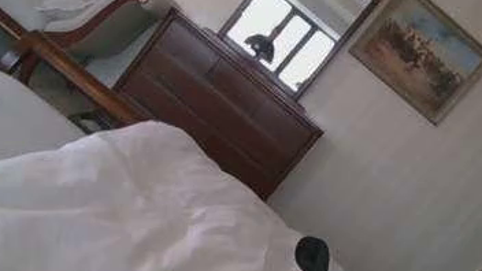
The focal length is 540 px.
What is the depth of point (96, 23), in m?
2.872
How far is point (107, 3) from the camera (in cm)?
285.6
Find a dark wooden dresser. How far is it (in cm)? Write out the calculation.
Position in the image: (195, 84)
Edges: (144, 47), (299, 159)
Apparent size = sqrt((299 - 144)^2 + (159 - 47)^2) = 191 px
Actual size ≈ 112.5 cm
Depth = focal length * actual size / apparent size = 540 * 112.5 / 191 = 318.1 cm
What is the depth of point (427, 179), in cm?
375.3
